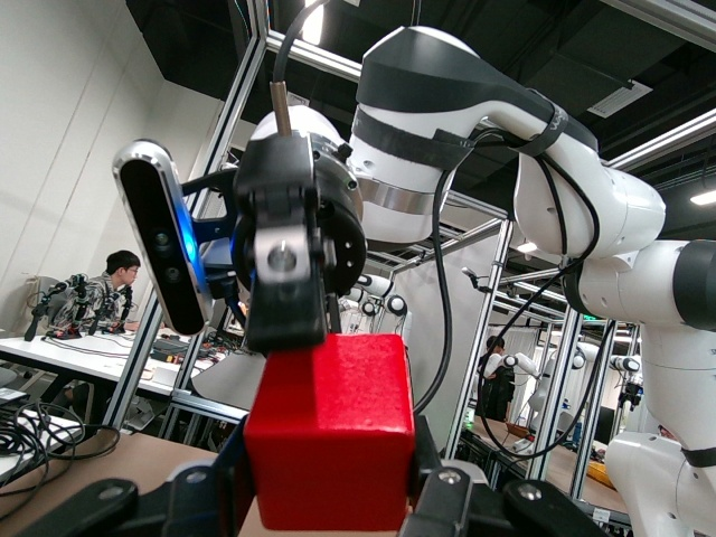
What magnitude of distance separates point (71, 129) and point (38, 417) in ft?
10.613

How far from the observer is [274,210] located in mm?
148

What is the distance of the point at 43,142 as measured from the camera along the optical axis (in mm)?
3123

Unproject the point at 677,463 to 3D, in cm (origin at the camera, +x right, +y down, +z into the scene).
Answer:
(44.7, 27.0, 60.9)

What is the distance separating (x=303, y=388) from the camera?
140 millimetres

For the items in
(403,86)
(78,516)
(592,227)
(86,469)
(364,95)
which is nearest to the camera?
(78,516)

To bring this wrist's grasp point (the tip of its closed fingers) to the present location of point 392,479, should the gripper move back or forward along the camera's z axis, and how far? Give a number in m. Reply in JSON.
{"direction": "back", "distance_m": 0.030}

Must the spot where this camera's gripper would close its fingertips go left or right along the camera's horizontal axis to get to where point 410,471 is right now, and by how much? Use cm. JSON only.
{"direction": "right", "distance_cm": 2.5}

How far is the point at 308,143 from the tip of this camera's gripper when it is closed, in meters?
0.119

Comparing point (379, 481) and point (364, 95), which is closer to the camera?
point (379, 481)

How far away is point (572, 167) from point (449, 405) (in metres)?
1.761

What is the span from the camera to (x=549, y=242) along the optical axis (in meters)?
0.491

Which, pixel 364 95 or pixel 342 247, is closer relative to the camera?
pixel 342 247

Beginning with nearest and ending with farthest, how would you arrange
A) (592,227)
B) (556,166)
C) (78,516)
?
(78,516), (556,166), (592,227)

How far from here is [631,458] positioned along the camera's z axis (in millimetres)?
676

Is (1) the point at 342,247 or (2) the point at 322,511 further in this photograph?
(1) the point at 342,247

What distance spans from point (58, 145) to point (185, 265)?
392.3 cm

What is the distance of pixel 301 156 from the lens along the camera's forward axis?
6.72 inches

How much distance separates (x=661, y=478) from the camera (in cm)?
62.1

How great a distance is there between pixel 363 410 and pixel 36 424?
110.6 centimetres

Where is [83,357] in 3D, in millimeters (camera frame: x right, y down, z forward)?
(-1149, 348, 1775)

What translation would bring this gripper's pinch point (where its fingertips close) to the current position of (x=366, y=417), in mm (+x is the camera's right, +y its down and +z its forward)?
(12, -19, -34)

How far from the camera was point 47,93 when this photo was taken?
305.5cm

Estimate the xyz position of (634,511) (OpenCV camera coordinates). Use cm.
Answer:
(41.2, 36.0, 64.9)

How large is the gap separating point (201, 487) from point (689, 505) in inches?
28.49

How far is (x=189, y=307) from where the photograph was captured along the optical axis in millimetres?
222

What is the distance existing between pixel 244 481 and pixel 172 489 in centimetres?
2.6
